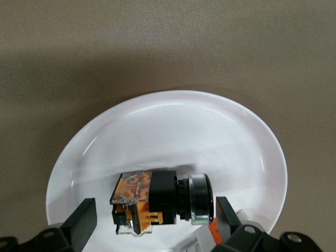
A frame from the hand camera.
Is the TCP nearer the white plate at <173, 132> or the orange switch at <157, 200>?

the orange switch

